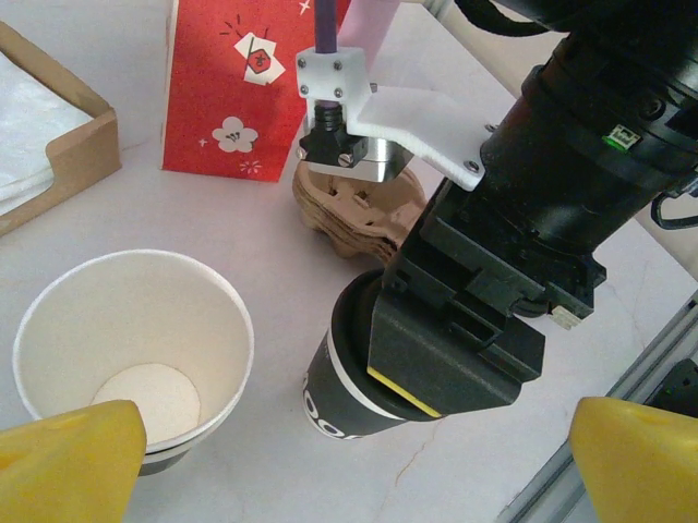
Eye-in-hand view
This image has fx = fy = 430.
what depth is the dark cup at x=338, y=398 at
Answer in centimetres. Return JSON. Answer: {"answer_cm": 24.0}
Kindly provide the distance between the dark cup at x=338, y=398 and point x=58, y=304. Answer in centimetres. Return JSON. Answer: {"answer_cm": 14.4}
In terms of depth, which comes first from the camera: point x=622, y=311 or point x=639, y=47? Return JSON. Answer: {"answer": "point x=639, y=47"}
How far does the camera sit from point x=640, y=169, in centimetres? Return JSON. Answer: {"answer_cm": 12.2}
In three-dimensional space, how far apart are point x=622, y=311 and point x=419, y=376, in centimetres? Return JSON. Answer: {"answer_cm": 47.0}
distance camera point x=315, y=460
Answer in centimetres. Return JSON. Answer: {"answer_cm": 29.2}
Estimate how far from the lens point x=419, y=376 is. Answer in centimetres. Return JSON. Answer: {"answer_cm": 16.1}
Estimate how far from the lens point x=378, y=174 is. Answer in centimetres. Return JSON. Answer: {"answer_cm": 17.0}
